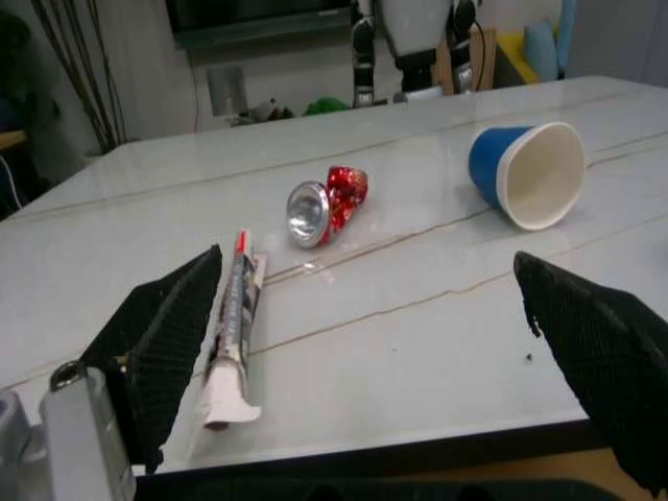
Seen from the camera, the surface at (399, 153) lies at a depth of 60.1cm.
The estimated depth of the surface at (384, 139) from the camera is 67.6cm.
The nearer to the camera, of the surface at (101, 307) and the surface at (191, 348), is the surface at (191, 348).
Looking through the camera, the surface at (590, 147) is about 52.5cm away.
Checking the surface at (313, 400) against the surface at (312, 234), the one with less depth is the surface at (313, 400).
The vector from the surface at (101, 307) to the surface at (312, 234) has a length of 23.0cm.
